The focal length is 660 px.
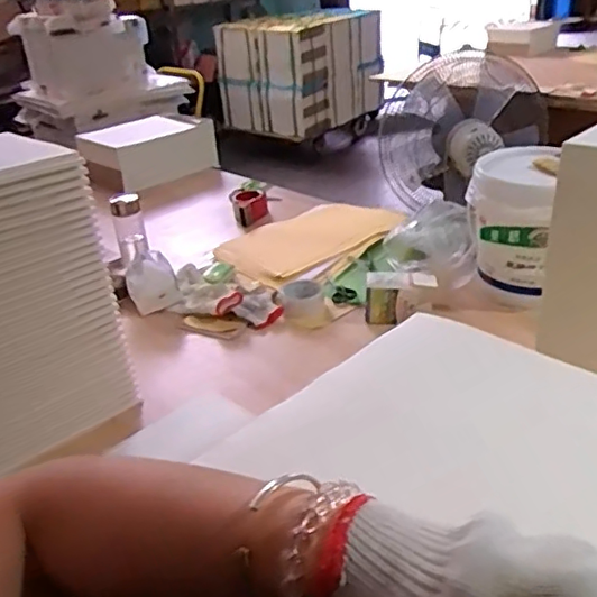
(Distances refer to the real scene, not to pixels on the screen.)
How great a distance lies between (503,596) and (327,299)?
3.593 ft

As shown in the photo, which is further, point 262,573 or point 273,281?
point 273,281

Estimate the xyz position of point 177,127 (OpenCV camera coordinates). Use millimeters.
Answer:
(-388, -551, 2135)

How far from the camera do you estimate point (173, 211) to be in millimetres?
1829

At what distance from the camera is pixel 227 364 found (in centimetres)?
126.9

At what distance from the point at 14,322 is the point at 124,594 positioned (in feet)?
2.317

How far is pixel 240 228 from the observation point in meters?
1.729

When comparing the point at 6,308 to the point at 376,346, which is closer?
the point at 376,346

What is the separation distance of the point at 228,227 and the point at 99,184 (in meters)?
0.563

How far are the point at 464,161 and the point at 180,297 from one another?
0.749 meters

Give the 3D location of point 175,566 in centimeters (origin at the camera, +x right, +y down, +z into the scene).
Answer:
(-5.9, 12.8, 31.5)

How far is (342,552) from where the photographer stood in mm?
261

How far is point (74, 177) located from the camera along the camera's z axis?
3.127ft

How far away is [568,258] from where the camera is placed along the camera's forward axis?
23.63 inches

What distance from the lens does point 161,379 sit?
4.120 feet

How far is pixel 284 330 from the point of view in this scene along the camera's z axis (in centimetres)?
128.1

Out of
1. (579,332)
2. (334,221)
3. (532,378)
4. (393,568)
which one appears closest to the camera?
(393,568)

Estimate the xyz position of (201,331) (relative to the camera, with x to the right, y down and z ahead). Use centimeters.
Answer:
(-18.9, 6.4, 128.6)

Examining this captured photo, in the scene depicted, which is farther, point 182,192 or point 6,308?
point 182,192

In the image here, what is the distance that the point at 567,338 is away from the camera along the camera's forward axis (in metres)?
0.619

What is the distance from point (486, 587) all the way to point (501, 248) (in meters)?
1.090

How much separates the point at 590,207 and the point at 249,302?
83.5 cm

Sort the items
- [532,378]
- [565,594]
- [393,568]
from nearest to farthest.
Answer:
1. [565,594]
2. [393,568]
3. [532,378]
